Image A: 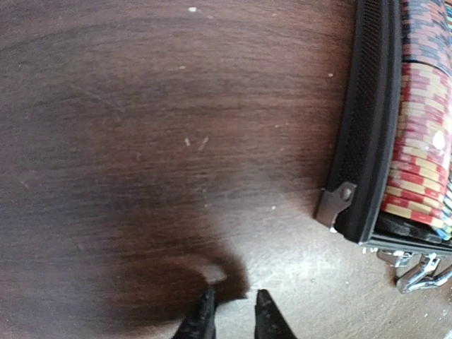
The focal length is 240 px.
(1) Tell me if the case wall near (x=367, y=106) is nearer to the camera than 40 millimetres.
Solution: no
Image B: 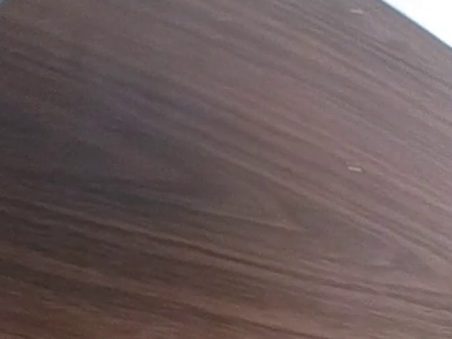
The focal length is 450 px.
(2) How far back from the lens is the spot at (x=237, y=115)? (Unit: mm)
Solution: around 254 millimetres
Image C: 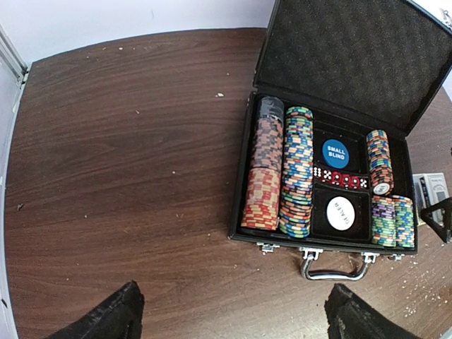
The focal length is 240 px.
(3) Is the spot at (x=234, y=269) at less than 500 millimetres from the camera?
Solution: yes
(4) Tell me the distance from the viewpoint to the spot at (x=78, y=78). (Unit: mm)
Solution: around 328 millimetres
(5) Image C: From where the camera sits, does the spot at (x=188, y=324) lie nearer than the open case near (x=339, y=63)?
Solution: yes
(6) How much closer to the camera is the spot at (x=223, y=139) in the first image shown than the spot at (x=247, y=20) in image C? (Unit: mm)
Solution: 318 millimetres
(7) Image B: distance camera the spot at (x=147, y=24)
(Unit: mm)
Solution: around 254 millimetres
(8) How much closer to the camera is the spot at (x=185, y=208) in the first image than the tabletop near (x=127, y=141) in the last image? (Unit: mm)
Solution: 215 millimetres
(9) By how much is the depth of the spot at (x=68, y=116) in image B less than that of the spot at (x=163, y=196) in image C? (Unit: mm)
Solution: 74 millimetres
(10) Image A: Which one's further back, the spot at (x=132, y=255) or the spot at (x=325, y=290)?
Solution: the spot at (x=325, y=290)
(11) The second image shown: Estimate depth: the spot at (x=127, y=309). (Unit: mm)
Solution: around 190 millimetres
